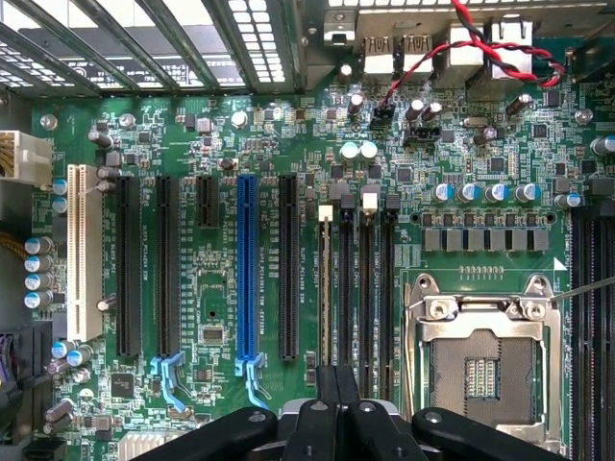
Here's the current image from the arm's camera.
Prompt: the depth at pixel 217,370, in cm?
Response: 19.3

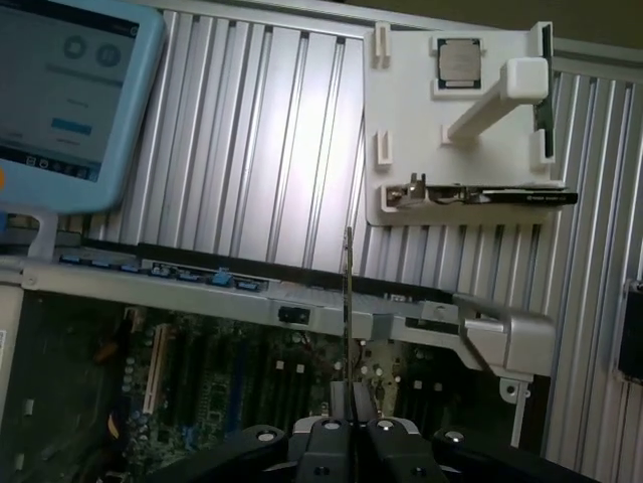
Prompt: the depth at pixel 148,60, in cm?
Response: 38.9

